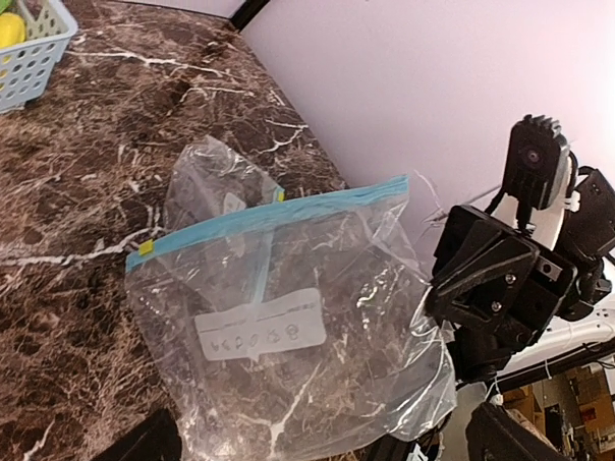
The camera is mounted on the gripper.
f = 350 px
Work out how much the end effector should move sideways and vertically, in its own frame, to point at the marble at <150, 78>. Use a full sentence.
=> The in-plane displacement from the gripper axis to the marble at <150, 78> amounts to 21.5 cm to the left and 12.9 cm up.
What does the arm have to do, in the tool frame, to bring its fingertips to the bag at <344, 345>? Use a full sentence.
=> The TCP reaches the bag at <344, 345> after a tool-frame translation of 1.2 cm to the right, 3.5 cm down and 8.2 cm forward.
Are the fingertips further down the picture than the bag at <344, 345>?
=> Yes.
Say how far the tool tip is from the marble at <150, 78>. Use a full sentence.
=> The gap from the gripper tips to the marble at <150, 78> is around 43.9 cm.
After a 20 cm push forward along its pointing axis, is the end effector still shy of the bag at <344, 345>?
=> no
